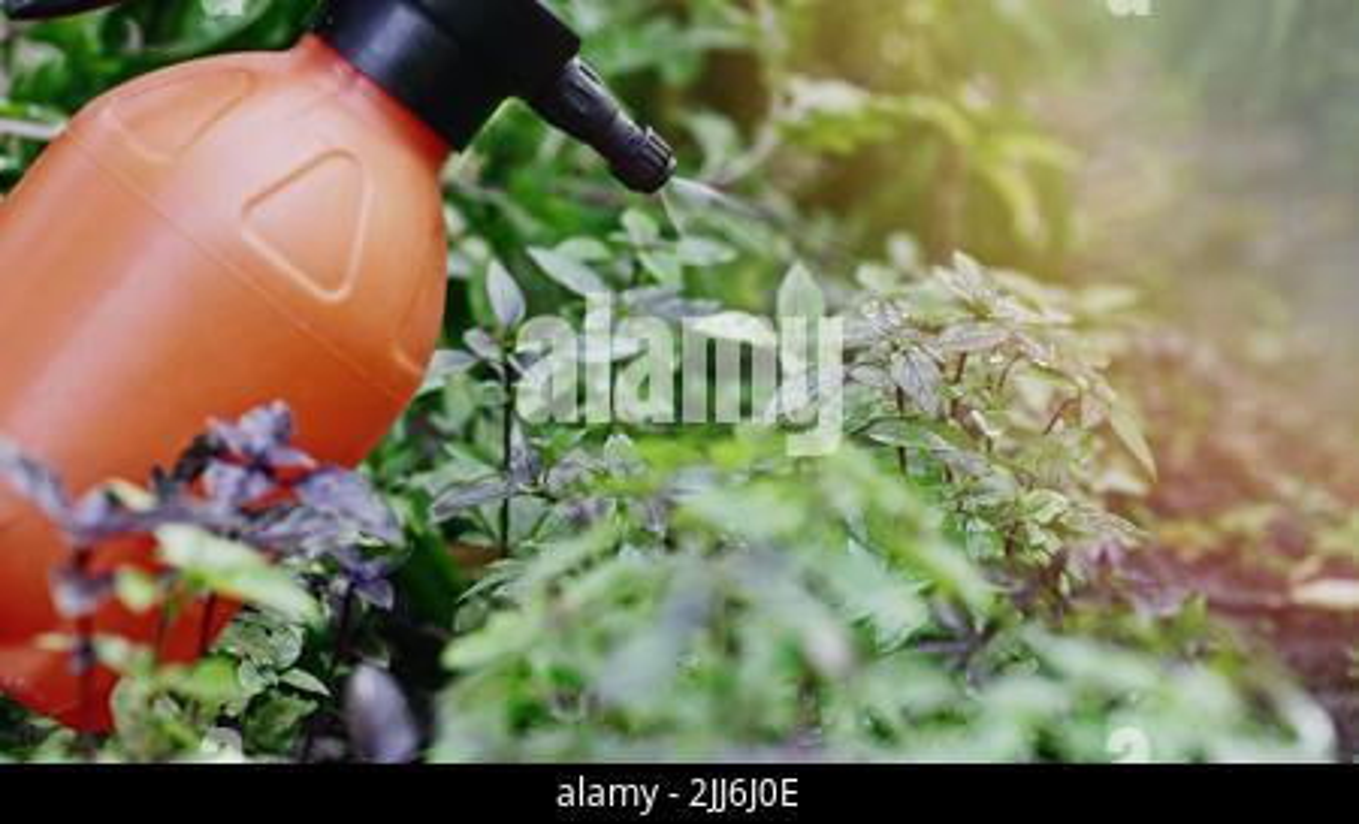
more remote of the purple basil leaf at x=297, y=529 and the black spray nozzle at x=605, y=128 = black spray nozzle
